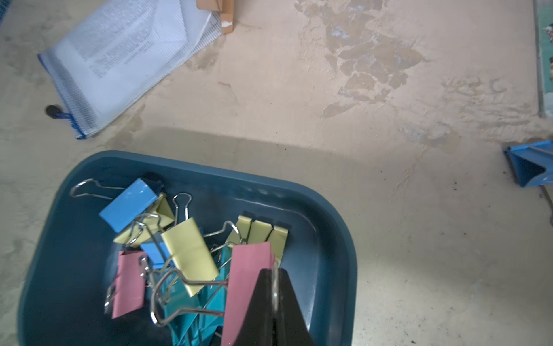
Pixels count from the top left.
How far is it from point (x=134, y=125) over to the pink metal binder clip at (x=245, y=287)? 25.3 cm
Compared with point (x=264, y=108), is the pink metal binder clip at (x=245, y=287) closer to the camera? yes
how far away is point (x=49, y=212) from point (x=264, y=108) 21.2 cm
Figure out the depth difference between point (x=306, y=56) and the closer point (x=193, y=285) 7.3 cm
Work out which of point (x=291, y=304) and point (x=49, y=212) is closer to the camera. point (x=291, y=304)
